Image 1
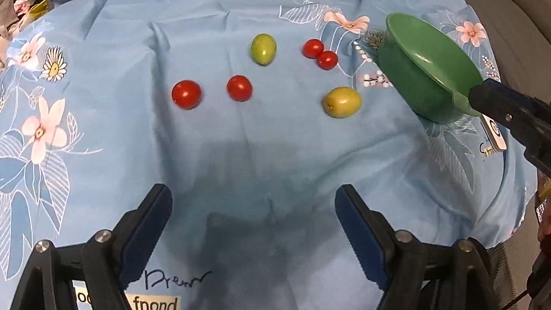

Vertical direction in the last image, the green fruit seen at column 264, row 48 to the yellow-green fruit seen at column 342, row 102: down.
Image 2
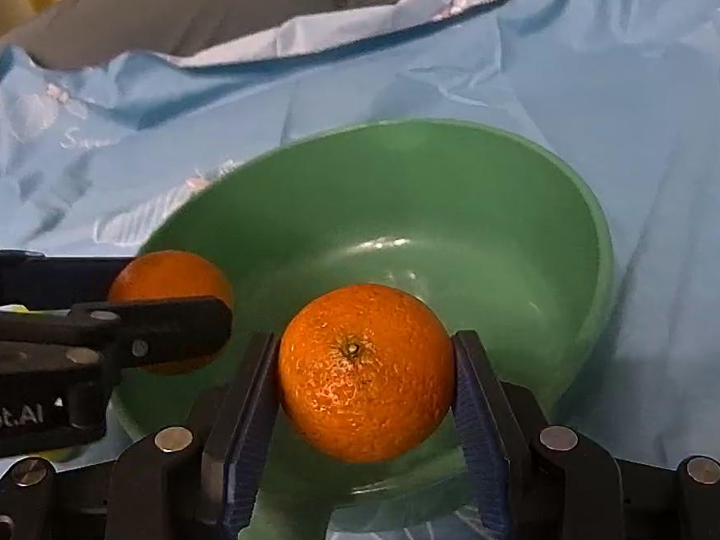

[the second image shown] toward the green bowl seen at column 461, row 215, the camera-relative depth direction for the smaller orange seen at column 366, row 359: farther
